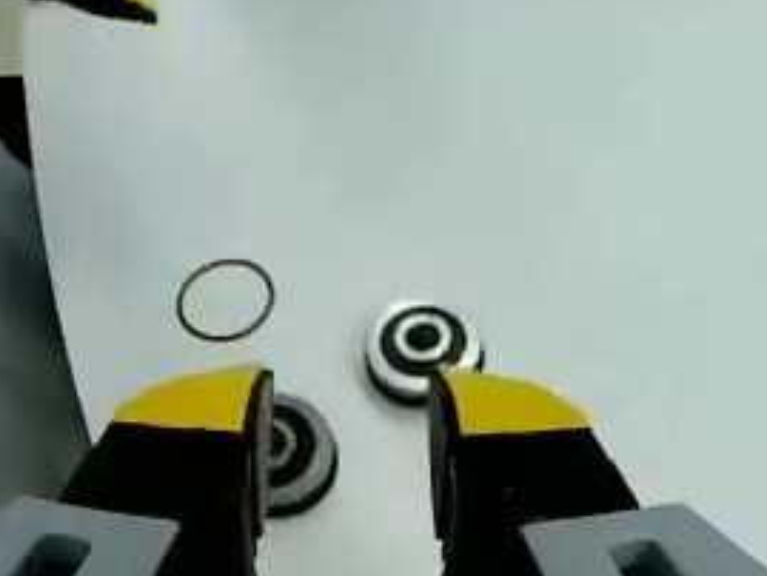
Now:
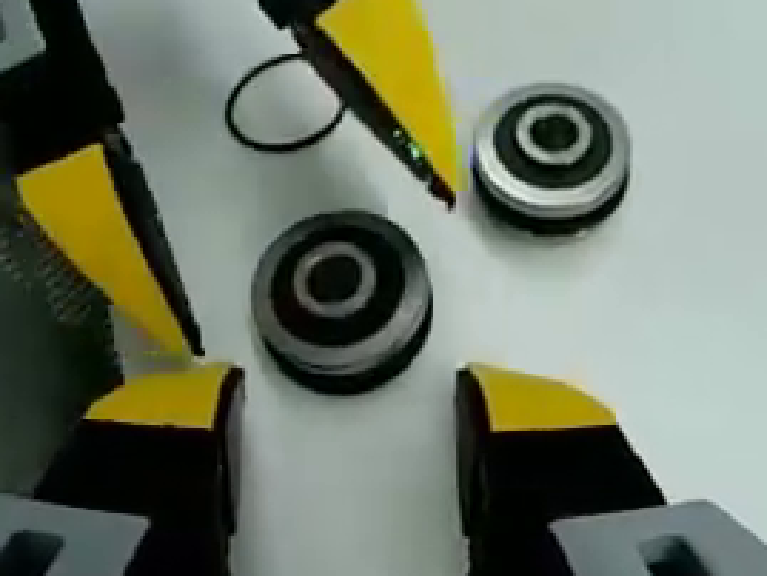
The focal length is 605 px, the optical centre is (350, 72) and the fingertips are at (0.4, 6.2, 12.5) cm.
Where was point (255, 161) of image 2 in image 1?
[202, 349]
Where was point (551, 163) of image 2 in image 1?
[420, 359]
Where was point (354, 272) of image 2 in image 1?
[280, 437]
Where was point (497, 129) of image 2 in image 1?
[382, 333]
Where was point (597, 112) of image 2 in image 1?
[459, 319]
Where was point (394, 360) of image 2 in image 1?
[309, 497]
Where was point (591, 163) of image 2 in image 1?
[450, 358]
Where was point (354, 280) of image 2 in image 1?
[280, 443]
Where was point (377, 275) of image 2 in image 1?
[296, 440]
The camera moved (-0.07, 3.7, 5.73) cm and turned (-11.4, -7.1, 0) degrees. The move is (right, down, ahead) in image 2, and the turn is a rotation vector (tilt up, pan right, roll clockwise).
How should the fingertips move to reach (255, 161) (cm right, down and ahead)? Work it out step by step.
Match in image 1: (202, 349)
Lens distortion: too large to triangulate
Depth by eye ≈ 18.8 cm
Right of the camera = (x − centre x) × depth ÷ focal length = (255 − 350) × 18.8 ÷ 605 = -3.0 cm
Down from the camera = (y − centre y) × depth ÷ focal length = (161 − 72) × 18.8 ÷ 605 = 2.8 cm
From the fingertips = (right, down, depth) − fingertips = (-3.0, 2.8, 18.8) − (0.4, 6.2, 12.5) = (-3.4, -3.4, 6.3) cm
Is that point where the fingertips would close? no
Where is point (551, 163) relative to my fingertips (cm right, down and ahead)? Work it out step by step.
Match in image 1: (420, 359)
Lens distortion: too large to triangulate
Depth by eye ≈ 14.3 cm
Right of the camera ≈ 5.0 cm
Down from the camera ≈ 2.3 cm
From the fingertips = (right, down, depth) − fingertips = (5.0, 2.3, 14.3) − (0.4, 6.2, 12.5) = (4.6, -3.9, 1.8) cm
Is that point where the fingertips would close? no
